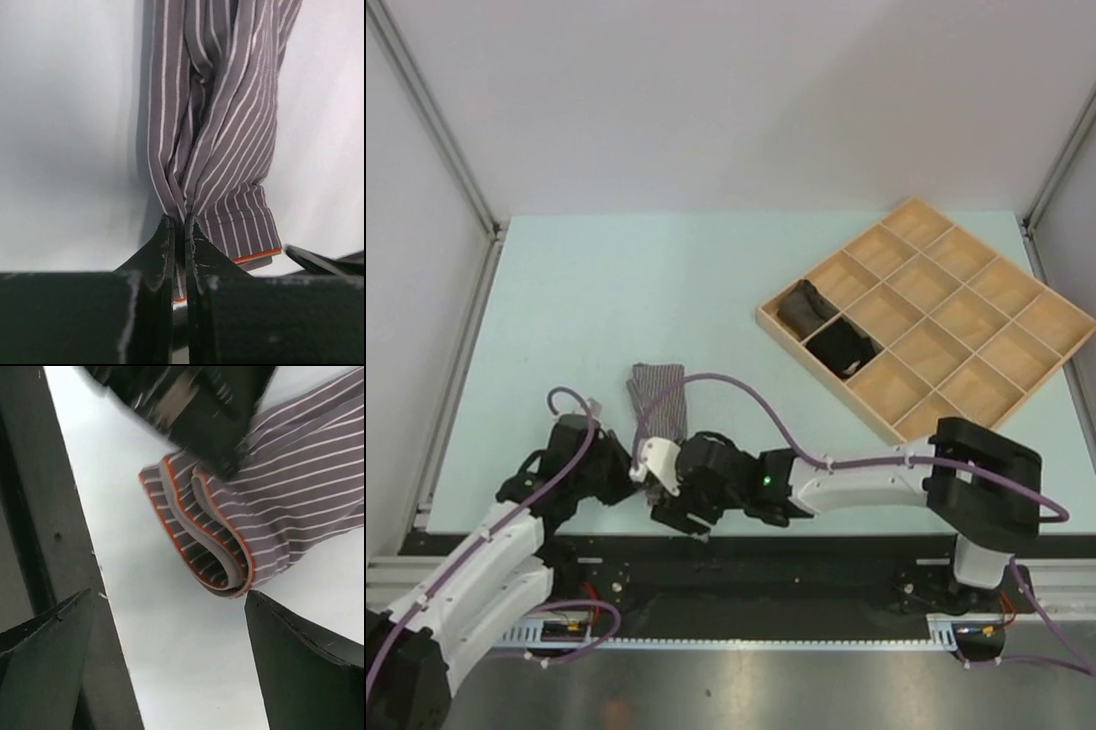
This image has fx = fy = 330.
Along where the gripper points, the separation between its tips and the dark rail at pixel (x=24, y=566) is 3.8 centimetres.
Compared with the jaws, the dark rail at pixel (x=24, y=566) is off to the left.
